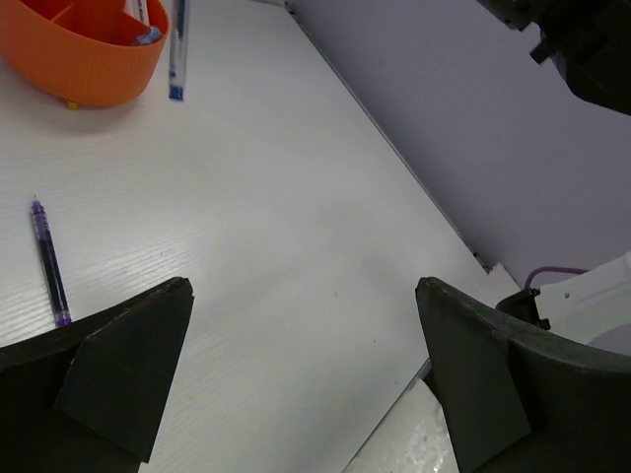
Question: If I'm looking through this camera, how far away is the dark purple pen at <42, 232>?
Answer: 31.3 centimeters

Question: Left or right of the claw is the orange tub at <69, 46>?
Answer: left

Question: lateral delta fingertips to the dark purple pen at <42, 232>
Answer: left by 22.0 centimeters

